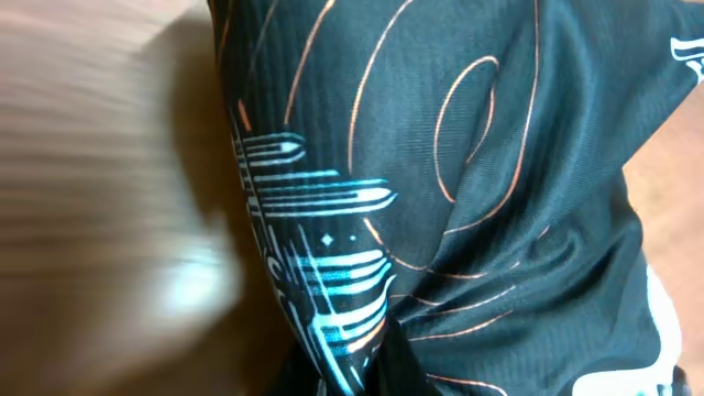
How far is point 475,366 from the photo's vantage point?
0.116m

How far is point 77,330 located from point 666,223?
0.296m

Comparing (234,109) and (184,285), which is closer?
(234,109)

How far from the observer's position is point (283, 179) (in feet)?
0.206

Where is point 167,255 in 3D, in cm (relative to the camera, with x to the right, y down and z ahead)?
(-4.6, 1.4, 8.9)

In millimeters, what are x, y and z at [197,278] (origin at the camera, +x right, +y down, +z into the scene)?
(-40, 21, 92)

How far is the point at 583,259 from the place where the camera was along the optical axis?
0.157 m

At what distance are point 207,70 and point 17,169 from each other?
0.156 feet

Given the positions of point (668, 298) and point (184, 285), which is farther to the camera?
point (668, 298)

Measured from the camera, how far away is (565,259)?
0.489 ft

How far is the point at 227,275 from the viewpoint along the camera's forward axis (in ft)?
0.313

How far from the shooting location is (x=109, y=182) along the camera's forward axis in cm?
8.3

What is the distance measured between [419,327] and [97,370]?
81 mm

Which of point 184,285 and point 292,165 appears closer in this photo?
point 292,165

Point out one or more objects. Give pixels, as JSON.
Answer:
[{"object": "shirt", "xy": [473, 165]}]

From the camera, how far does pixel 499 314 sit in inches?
4.91

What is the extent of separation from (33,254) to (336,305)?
67 millimetres

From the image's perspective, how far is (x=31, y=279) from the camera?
0.250 ft
